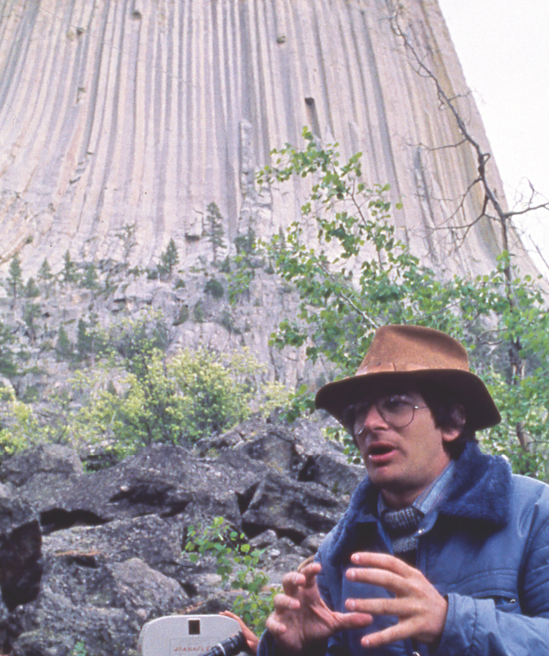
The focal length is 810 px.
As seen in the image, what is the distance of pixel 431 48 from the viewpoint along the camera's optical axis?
2195 inches

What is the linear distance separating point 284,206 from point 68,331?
1462 cm

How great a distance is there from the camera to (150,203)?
157 feet

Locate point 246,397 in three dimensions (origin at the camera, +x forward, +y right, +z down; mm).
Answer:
(26267, -915, 2234)

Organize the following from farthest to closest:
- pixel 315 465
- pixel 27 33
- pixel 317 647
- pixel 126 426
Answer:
1. pixel 27 33
2. pixel 126 426
3. pixel 315 465
4. pixel 317 647

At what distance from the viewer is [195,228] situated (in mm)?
47270

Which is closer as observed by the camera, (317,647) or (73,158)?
(317,647)

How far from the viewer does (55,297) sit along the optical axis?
144ft

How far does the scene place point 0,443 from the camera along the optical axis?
1714cm

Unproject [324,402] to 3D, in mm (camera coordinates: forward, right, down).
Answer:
(2111, 129, 194)

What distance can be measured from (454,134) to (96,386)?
29.8 m

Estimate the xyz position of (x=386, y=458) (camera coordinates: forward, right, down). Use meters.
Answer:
(1.81, 0.25, 0.29)

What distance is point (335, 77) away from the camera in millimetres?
52363

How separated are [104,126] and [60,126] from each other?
9.13 ft

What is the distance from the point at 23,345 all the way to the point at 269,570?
36.9 meters

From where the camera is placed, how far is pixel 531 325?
4.51m

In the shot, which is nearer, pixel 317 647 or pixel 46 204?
pixel 317 647

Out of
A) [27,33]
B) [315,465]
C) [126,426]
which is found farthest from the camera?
[27,33]

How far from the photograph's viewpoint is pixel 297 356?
39664 mm

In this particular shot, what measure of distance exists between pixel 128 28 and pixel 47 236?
51.7 feet

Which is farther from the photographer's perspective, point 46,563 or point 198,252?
point 198,252

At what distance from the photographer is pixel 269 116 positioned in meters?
50.2

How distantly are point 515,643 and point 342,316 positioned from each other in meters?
3.69
